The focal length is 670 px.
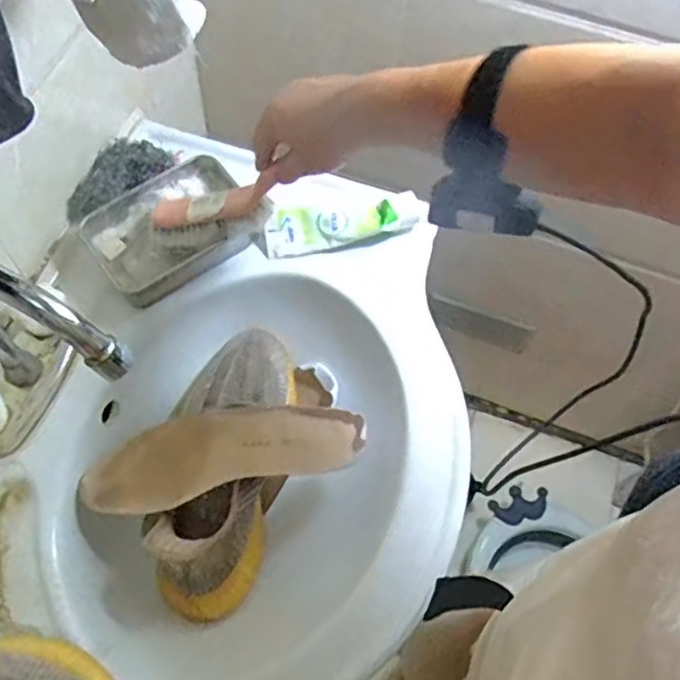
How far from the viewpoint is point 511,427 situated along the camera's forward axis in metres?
1.361

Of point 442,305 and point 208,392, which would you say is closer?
point 208,392

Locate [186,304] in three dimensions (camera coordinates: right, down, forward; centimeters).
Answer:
(-14.7, -3.4, 64.0)

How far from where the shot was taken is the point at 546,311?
1031 millimetres

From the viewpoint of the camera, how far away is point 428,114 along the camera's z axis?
0.424m

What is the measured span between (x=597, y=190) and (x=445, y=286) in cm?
68.3

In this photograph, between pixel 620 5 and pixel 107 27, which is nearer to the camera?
pixel 107 27

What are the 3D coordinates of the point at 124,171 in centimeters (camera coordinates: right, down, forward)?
(-20.5, -16.0, 63.2)

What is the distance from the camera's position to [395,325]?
0.606 m

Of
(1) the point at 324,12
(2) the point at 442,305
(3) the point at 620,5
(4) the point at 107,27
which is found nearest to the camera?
(4) the point at 107,27

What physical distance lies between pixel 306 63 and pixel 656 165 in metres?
0.514

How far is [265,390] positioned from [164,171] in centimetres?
23.1

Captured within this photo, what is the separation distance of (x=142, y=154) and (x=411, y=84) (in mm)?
334

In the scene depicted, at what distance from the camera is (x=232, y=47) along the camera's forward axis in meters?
0.764

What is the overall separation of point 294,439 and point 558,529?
0.783 metres

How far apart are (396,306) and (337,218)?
103 millimetres

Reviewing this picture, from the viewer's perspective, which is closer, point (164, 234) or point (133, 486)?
point (133, 486)

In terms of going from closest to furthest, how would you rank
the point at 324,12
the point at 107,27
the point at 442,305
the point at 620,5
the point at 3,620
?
the point at 107,27
the point at 3,620
the point at 620,5
the point at 324,12
the point at 442,305

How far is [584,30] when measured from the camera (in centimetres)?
60.6

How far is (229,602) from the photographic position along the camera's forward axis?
55.2 cm

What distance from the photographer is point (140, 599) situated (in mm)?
566

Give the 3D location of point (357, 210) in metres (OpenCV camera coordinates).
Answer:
(0.017, -0.125, 0.647)

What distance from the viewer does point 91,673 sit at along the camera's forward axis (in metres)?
0.465
